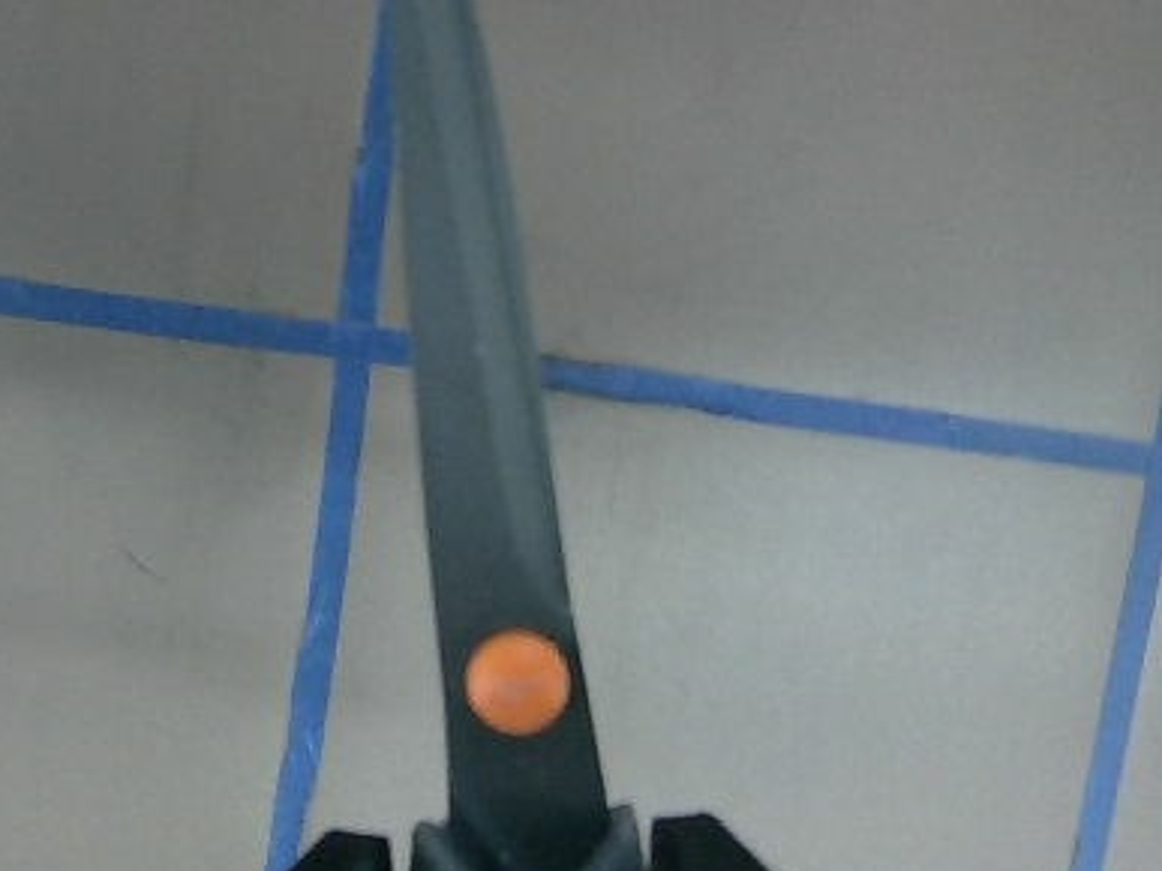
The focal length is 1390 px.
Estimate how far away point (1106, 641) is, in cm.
40.7
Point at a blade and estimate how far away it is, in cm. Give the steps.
Pixel: (526, 791)
Opposite edges: (414, 382), (537, 372)
Size in the image = √((537 - 414)² + (382 - 372)²) = 123 px
True size ≈ 1.4 cm
Depth = focal length × true size / size in the image = 1390 × 1.4 / 123 = 15.8 cm
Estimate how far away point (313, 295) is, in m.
0.386
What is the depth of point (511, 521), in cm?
15.7
